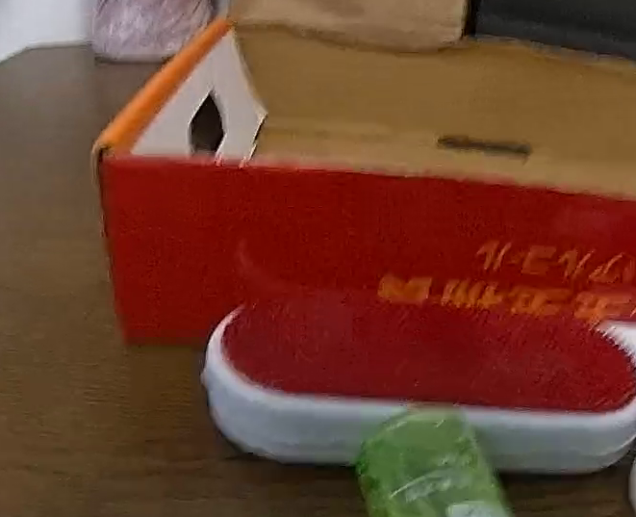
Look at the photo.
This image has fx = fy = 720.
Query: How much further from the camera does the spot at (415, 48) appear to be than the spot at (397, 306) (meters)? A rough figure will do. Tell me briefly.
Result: Looks like 0.19 m.
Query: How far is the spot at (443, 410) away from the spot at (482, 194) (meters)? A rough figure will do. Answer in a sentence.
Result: It's about 0.07 m.
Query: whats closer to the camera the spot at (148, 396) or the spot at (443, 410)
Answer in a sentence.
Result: Pretty sure it's the spot at (443, 410).
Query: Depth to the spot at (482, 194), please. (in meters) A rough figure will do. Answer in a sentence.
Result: That's 0.21 m.
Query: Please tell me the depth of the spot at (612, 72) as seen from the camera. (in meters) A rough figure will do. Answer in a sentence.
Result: The depth is 0.41 m.
